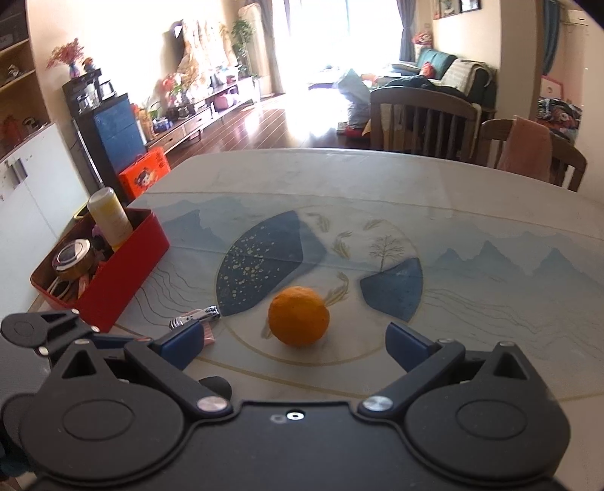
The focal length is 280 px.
Pick the farther one: the yellow bottle at pixel column 109, row 217 or point column 194, row 121.
point column 194, row 121

distance the sorting box at pixel column 113, row 280 and the tape roll at pixel column 73, row 259
Measure in cm. No need to be exact. Write numbers in words.
eleven centimetres

Compute the depth of the sorting box at pixel column 113, row 280 in camera coordinates. Measure in cm. No need to be exact. Write numbers in words.
twenty-nine centimetres

Camera distance of the tape roll at pixel column 73, row 259 (cm)? No need to be exact. Write numbers in words.
thirty-two centimetres

